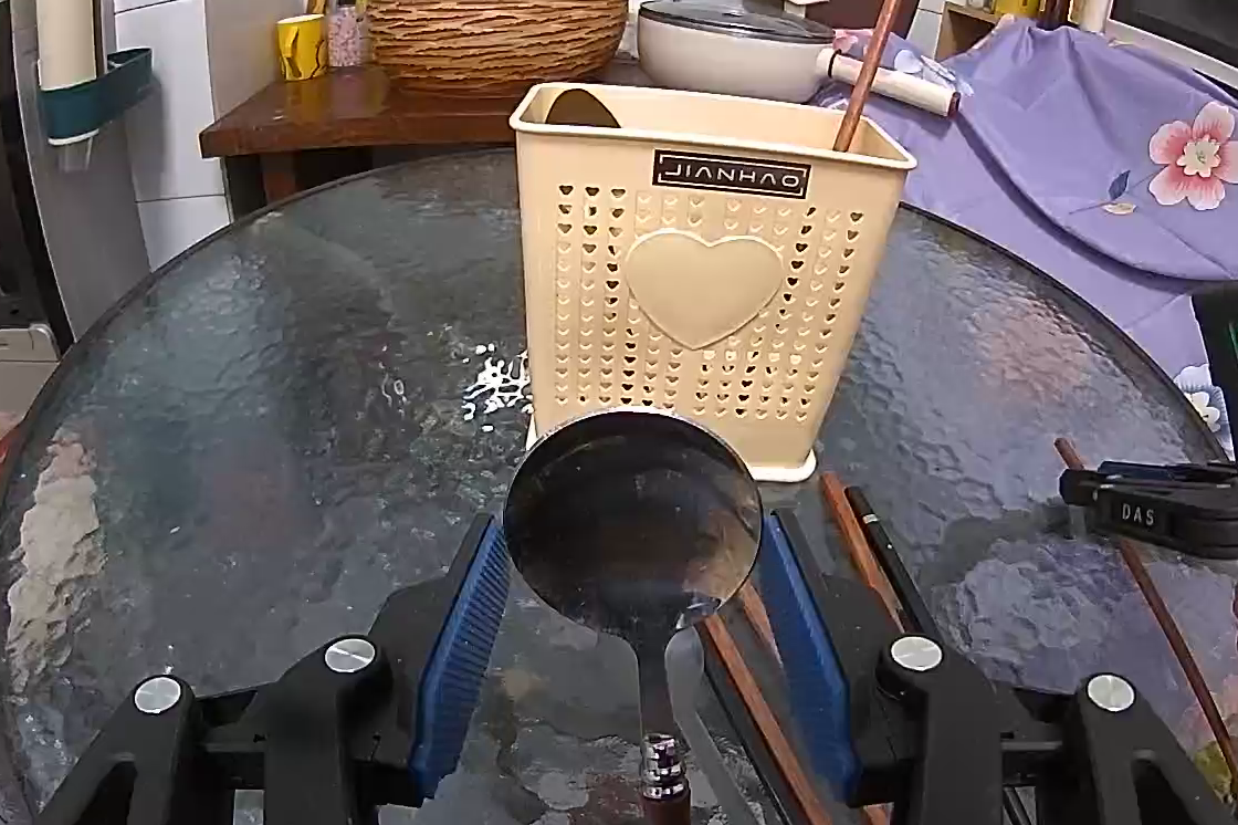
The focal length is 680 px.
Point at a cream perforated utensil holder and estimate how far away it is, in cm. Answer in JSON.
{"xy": [702, 252], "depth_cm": 23.6}
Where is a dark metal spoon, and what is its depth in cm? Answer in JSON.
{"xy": [635, 512], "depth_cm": 12.0}
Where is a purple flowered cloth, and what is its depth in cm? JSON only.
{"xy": [1113, 167], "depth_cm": 74.5}
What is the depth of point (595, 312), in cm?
25.3
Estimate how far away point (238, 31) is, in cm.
80.1
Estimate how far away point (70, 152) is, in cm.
56.6
